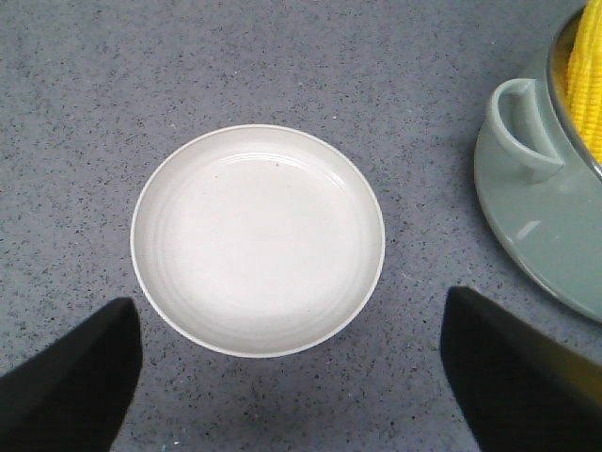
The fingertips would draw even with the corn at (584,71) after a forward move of 0.223 metres.
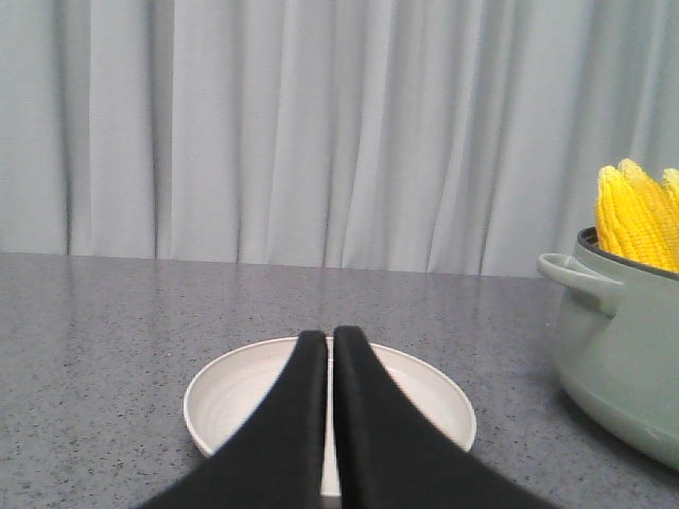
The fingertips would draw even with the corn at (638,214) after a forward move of 0.287 metres.
